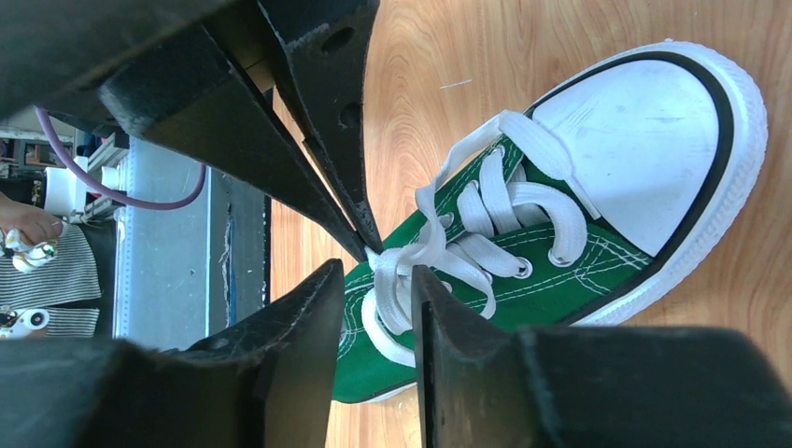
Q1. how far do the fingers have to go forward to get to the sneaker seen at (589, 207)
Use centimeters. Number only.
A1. 1.3

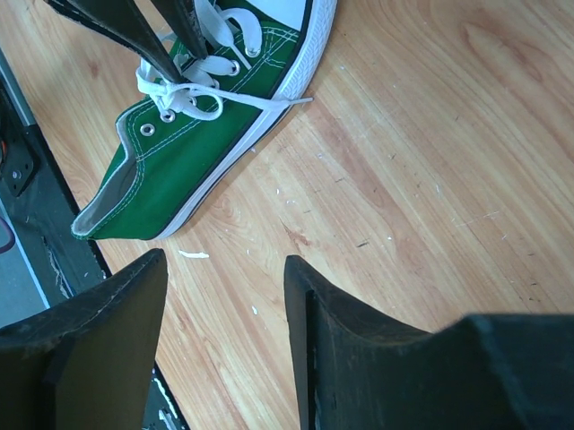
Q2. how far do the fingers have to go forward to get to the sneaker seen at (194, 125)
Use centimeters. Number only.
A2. 12.8

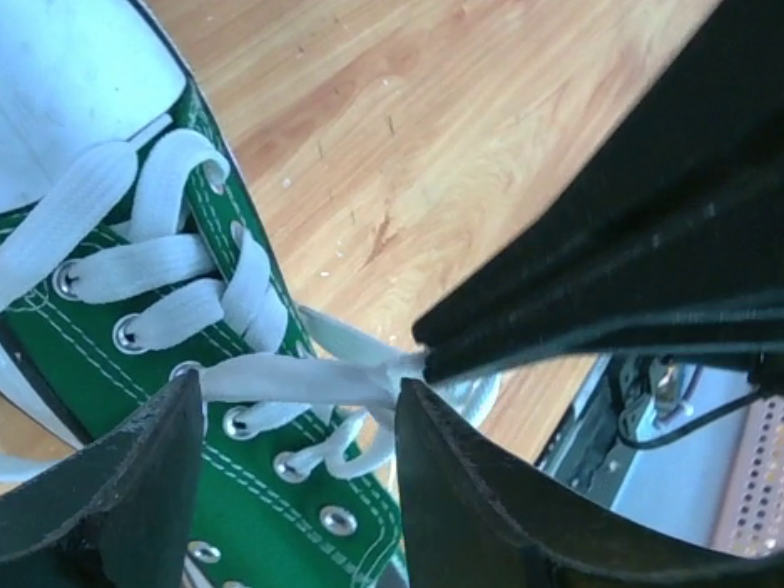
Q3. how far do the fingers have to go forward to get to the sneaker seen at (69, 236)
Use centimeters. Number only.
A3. 2.4

